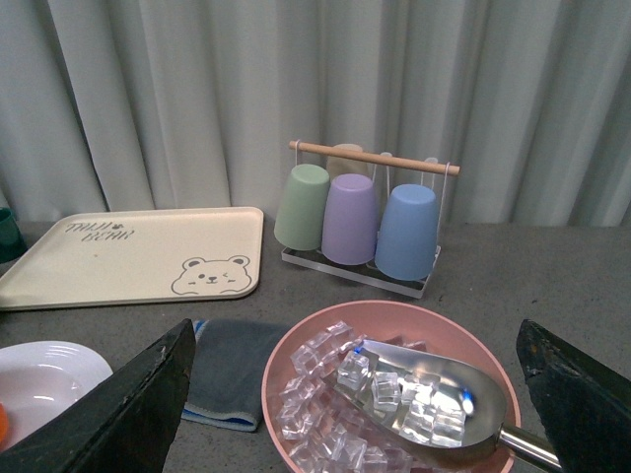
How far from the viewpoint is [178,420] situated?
0.09 meters

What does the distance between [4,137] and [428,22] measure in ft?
2.39

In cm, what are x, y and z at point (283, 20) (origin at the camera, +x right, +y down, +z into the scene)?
(-4.7, -32.4, 57.0)

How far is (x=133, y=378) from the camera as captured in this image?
0.07 meters

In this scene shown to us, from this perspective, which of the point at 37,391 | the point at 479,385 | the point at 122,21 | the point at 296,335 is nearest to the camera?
the point at 479,385

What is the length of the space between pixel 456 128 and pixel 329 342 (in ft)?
1.60

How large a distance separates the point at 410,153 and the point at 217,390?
0.52 meters

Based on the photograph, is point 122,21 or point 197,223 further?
point 197,223

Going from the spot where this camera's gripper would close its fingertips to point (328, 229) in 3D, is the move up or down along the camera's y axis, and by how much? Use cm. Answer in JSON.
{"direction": "up", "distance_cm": 3.9}

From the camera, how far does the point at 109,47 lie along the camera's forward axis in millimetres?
596

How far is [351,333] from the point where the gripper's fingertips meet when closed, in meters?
0.29

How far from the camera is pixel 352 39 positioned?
603 mm

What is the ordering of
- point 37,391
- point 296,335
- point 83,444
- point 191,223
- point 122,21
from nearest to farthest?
point 83,444 → point 296,335 → point 37,391 → point 122,21 → point 191,223

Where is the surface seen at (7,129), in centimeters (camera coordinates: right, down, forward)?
(-52.1, -18.9, 65.7)

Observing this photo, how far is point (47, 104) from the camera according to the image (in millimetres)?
631

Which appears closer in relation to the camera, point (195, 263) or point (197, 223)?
point (195, 263)

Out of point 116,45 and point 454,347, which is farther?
point 116,45

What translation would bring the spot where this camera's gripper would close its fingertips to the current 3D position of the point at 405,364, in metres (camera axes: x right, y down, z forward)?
(0.071, 0.085, 0.243)

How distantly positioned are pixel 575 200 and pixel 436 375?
1.946ft

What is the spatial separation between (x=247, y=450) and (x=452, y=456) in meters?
0.19

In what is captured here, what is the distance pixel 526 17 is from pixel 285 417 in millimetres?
649

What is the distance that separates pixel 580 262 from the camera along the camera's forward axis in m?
0.64

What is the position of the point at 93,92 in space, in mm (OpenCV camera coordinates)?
(-349, -234, 609)

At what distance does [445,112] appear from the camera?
647mm

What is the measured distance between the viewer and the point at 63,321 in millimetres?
522

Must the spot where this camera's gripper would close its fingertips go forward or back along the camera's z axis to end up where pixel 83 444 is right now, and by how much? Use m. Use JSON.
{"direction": "back", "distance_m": 0.040}

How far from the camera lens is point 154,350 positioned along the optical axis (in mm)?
84
